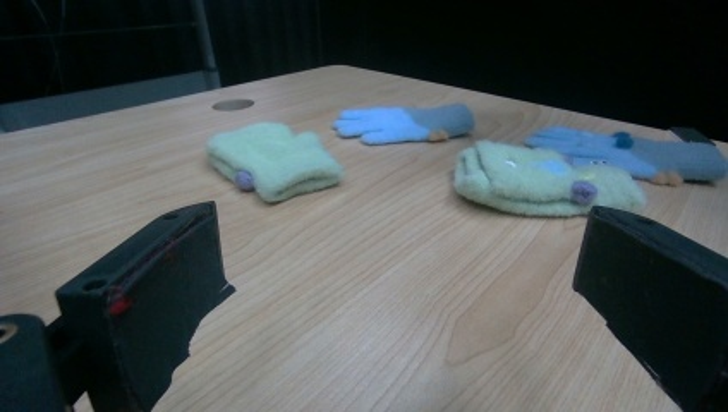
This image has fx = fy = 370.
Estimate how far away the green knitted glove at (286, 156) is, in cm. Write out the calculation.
Physical size ~ 7.6 cm
Edge pixels: (224, 175), (321, 146)
Size in pixels = sqrt((321 - 224)**2 + (175 - 146)**2) = 101 px
Distance from the camera = focal length * physical size / size in pixels = 370 * 7.6 / 101 = 27.8 cm
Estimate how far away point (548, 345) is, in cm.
15.5
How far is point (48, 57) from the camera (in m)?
1.357
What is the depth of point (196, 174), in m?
0.293
